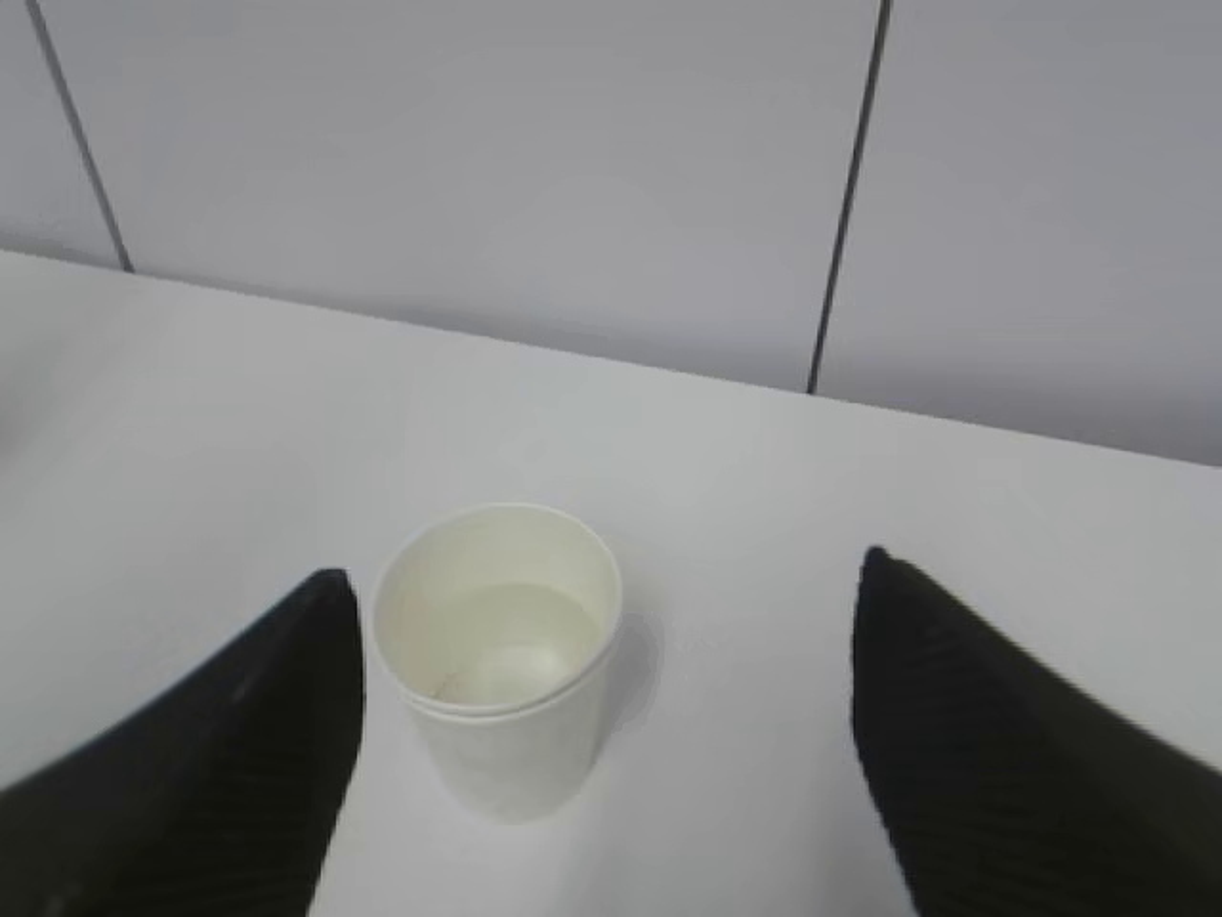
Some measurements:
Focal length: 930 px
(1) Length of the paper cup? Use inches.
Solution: 3.7 inches
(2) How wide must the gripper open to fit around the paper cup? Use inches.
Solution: 2.6 inches
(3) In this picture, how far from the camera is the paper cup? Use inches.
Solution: 12.7 inches
